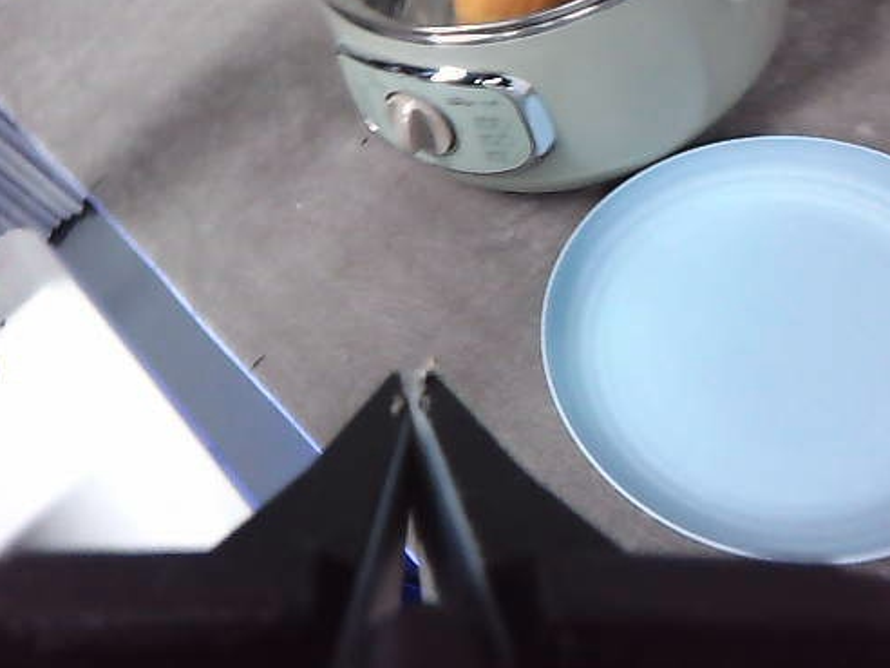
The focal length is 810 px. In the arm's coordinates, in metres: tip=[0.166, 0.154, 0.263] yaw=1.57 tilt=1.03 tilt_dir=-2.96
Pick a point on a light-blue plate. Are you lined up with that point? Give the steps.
Light-blue plate: at (762, 306)
Where the gripper would land if lowered vertically: (585, 658)
Error right in the picture: about 0.100 m
Error up in the picture: about 0.140 m
Picture right, in the arm's axes = (cos(yaw), sin(yaw)) = (cos(1.57), sin(1.57)) = (0.001, 1.000)
Picture up, in the arm's axes = (-sin(yaw), cos(yaw)) = (-1.000, 0.001)
Move = error right * picture right + error up * picture up = 0.100 * (0.001, 1.000) + 0.140 * (-1.000, 0.001) = (-0.140, 0.100) m
Target = tip + move = (0.166, 0.154) + (-0.140, 0.100) = (0.026, 0.254) m
Distance to move = sqrt((-0.140)^2 + 0.100^2) = 0.172 m
Lined up (within 0.02 m)? 0.172 >= 0.02, so no
